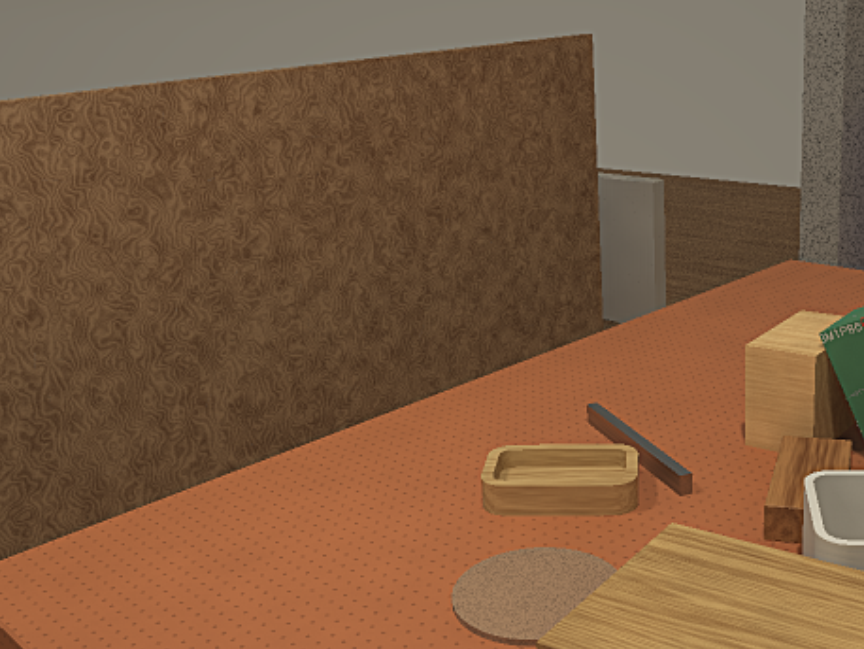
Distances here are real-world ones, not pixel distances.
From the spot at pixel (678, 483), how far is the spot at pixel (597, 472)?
~5.6 cm
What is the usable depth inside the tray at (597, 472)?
~1.3 cm
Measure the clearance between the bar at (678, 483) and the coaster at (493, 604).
~9.8 cm
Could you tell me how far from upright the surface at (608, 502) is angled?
~0 degrees
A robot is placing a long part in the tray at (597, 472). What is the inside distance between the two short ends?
~8.5 cm
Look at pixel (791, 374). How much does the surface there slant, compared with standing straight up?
~0 degrees
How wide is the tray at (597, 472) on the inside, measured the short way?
~4.8 cm
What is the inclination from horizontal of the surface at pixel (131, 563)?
~0 degrees
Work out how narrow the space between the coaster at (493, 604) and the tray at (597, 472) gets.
~4.8 cm
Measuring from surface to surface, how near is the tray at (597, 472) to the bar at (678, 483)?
~1.2 cm
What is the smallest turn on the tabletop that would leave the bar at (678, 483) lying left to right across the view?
~73 degrees
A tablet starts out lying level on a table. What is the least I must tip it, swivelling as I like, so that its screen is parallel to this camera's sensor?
~73 degrees
